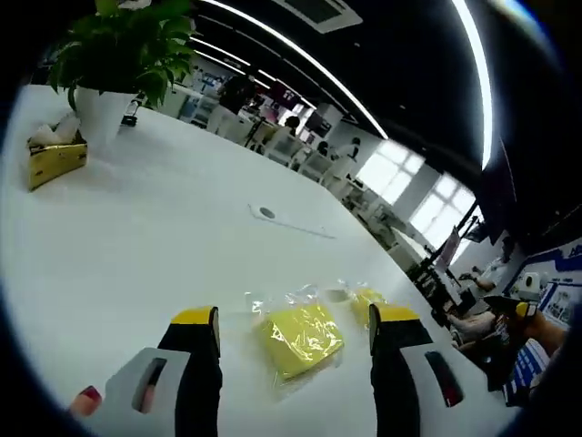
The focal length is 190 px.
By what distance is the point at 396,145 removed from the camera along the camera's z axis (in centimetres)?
507.2

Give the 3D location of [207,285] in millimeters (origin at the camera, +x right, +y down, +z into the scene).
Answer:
(-105, 80, 207)

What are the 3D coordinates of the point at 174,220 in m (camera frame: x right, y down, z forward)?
(-0.184, 0.003, 0.252)

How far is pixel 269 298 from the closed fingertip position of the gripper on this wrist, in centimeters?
14.4

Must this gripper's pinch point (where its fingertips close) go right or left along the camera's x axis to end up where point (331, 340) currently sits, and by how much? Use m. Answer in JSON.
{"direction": "right", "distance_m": 0.045}

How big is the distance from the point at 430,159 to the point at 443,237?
2193 mm

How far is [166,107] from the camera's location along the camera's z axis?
6.465 feet

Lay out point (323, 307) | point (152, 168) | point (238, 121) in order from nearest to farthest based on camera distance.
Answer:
point (323, 307) < point (152, 168) < point (238, 121)

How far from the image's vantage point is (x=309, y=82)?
526.3cm

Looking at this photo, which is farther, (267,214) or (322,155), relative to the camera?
(322,155)

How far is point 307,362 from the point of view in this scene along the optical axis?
149 mm

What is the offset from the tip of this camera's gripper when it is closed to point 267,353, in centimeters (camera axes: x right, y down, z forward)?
(-2.7, 9.9, 5.0)

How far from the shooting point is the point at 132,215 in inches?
7.83

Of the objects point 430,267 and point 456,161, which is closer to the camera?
point 430,267

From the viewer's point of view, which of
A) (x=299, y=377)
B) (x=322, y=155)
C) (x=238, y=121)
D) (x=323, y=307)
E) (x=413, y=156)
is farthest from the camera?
(x=413, y=156)

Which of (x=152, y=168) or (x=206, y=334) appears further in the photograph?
(x=152, y=168)

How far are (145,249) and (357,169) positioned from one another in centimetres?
633.1

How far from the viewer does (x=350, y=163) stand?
3521 mm

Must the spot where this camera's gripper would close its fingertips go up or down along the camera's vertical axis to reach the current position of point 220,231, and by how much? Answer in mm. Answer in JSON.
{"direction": "up", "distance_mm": 29}

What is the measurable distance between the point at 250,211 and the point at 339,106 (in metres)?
6.811

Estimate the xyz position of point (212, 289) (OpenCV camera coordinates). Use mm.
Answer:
(-99, 84, 206)

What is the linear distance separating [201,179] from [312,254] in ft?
1.010

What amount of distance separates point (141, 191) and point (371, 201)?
208.09 inches

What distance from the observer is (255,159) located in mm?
827

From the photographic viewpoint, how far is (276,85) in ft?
8.844

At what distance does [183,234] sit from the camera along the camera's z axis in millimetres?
245

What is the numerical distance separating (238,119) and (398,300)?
9.606ft
